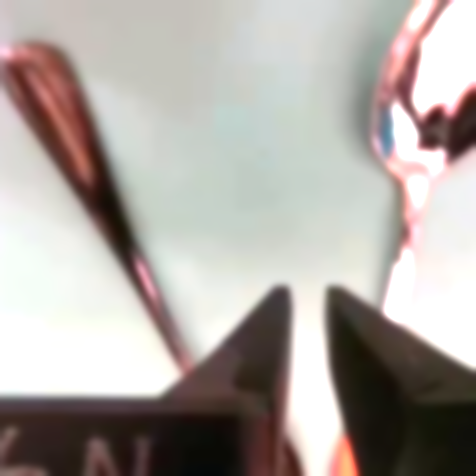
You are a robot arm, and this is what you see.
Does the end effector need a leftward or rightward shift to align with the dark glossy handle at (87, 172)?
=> Left.
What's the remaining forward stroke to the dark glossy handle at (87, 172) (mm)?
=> ~23 mm.
